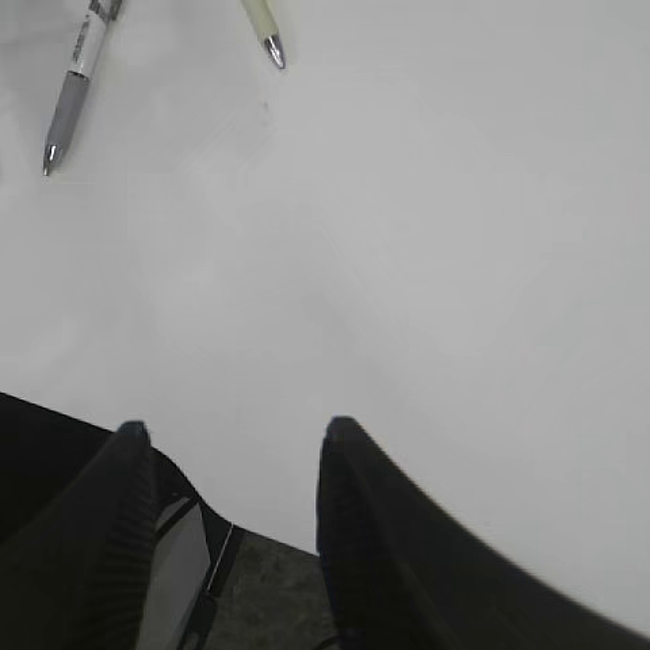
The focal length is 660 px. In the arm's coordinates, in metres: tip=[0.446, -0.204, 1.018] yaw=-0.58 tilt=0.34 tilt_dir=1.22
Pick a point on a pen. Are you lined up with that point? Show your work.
Pen: pixel (75, 75)
Where the gripper would land: (258, 303)
Error right in the image ≈ -0.095 m
Error up in the image ≈ 0.119 m
Image right, in the arm's axes = (cos(yaw), sin(yaw)) = (cos(-0.58), sin(-0.58)) = (0.836, -0.548)
Image up, in the arm's axes = (-sin(yaw), cos(yaw)) = (0.548, 0.836)
Move = error right × image right + error up × image up = -0.095 × (0.836, -0.548) + 0.119 × (0.548, 0.836) = (-0.014, 0.152) m
Target = tip + move = (0.446, -0.204) + (-0.014, 0.152) = (0.432, -0.052) m
Length of the move = √((-0.014)² + 0.152²) = 0.153 m
Lined up (within 0.02 m)? 0.153 ≥ 0.02, so no
